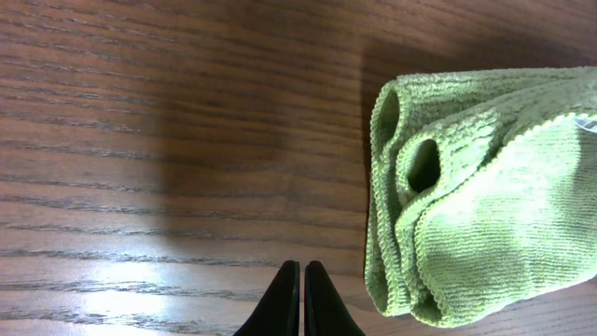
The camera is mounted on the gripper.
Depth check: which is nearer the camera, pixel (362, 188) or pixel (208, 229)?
Between pixel (362, 188) and pixel (208, 229), the one more in the foreground is pixel (208, 229).
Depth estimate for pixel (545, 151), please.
The estimated depth of pixel (545, 151) from the camera is 0.152 metres.
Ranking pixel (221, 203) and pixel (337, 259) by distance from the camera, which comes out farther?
Between pixel (221, 203) and pixel (337, 259), the greater distance from the camera belongs to pixel (337, 259).
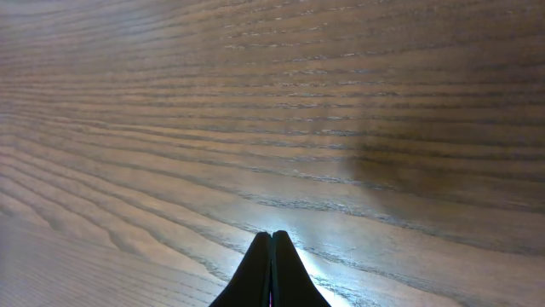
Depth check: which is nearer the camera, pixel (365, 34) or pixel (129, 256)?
Between pixel (365, 34) and pixel (129, 256), the one more in the foreground is pixel (365, 34).
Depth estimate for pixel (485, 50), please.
The estimated depth of pixel (485, 50) from the camera is 0.110 metres.
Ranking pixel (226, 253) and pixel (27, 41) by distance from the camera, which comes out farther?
Between pixel (226, 253) and pixel (27, 41), the greater distance from the camera belongs to pixel (27, 41).
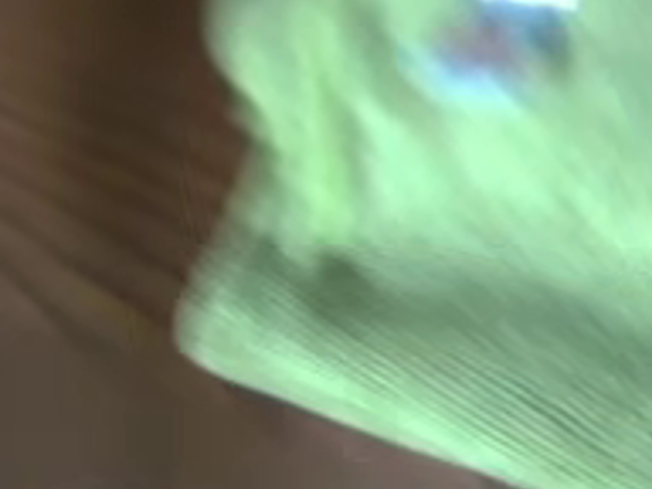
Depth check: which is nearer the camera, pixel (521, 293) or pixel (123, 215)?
Between pixel (521, 293) and pixel (123, 215), the one more in the foreground is pixel (521, 293).
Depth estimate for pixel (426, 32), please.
The estimated depth of pixel (426, 32) from the camera is 0.230 metres.
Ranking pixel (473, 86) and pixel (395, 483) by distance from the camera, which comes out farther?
Between pixel (473, 86) and pixel (395, 483), the greater distance from the camera belongs to pixel (395, 483).
